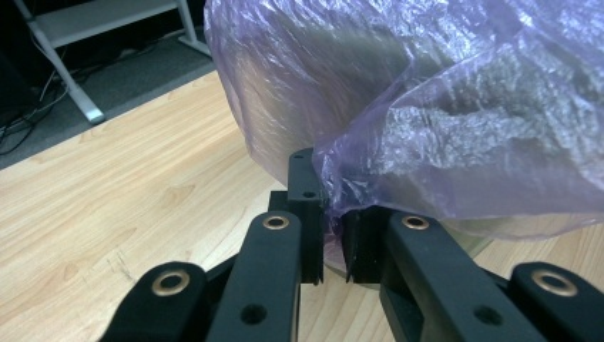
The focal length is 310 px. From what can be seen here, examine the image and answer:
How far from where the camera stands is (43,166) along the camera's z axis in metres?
0.344

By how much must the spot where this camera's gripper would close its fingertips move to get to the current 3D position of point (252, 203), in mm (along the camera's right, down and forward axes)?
(-57, 23, 186)

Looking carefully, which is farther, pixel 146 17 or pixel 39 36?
pixel 146 17

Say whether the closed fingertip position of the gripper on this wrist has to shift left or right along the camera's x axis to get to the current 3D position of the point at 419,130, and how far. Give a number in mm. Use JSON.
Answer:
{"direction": "right", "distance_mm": 19}

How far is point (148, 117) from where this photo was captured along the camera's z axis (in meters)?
0.402

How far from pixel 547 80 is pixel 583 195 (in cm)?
2.8

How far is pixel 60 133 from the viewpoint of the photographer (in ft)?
4.652

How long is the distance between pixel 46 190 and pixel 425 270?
39.0cm

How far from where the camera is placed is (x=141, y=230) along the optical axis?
11.10 inches

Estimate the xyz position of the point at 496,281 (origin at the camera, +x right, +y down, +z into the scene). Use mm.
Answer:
(41, 23, 64)

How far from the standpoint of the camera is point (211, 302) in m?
0.062

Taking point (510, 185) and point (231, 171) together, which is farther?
point (231, 171)

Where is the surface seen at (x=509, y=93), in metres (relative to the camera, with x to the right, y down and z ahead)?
(0.048, -0.018, 0.071)

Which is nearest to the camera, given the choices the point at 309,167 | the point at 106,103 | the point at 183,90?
the point at 309,167

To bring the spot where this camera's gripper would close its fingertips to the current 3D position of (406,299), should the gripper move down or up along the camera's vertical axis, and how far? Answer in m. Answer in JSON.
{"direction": "down", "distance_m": 0.024}

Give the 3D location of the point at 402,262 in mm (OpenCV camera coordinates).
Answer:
(23, 21, 70)

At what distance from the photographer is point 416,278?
0.062 meters

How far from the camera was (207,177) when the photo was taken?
325mm

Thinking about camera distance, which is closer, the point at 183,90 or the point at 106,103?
the point at 183,90

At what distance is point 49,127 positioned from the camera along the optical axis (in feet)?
4.748

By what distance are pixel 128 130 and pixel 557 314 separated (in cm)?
42.8

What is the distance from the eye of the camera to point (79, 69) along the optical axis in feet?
5.754

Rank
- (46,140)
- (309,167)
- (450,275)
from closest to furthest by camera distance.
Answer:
(450,275) → (309,167) → (46,140)

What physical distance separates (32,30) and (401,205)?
6.261 ft

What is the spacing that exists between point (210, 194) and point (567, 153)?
0.285 metres

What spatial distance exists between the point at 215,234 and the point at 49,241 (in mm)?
151

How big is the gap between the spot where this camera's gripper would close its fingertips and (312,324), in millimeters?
149
